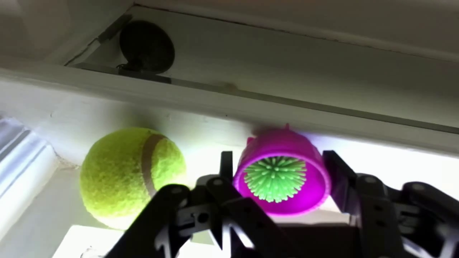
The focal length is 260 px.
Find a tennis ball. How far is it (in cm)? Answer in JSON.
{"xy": [134, 159], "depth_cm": 14.4}
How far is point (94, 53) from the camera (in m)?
0.301
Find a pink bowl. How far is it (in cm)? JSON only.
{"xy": [279, 142], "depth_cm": 15.3}
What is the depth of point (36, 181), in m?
0.197
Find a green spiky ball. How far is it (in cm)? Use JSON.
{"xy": [274, 179], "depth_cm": 16.4}
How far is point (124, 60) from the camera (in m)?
0.458
